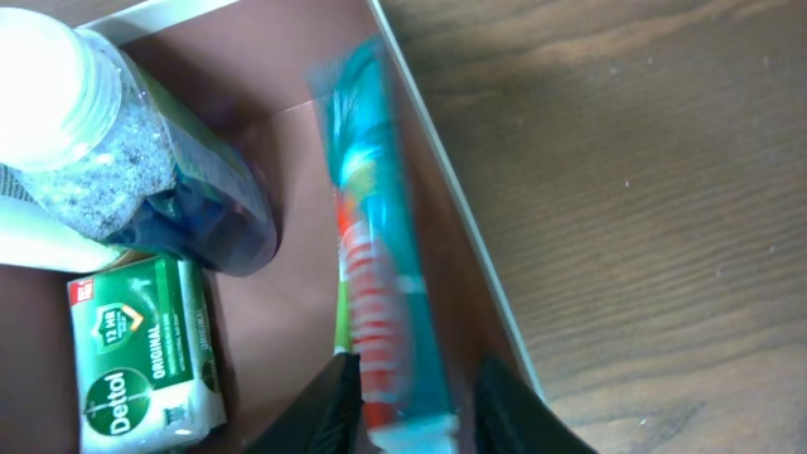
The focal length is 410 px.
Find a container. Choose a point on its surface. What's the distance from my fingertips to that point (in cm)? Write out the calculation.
Where the fingertips would meet: at (403, 372), depth: about 9.5 cm
Container: at (127, 169), depth: about 12.6 cm
Ahead = object depth - fingertip depth = 12.6 - 9.5 = 3.1 cm
Right of the fingertips: about -8.6 cm
Down from the fingertips: about -5.2 cm
Straight-line distance = sqrt(ahead^2 + right^2 + down^2) = sqrt(3.1^2 + (-8.6)^2 + (-5.2)^2) = 10.5 cm
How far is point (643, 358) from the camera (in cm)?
19.1
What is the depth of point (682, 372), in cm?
18.8
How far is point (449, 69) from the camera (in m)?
0.238
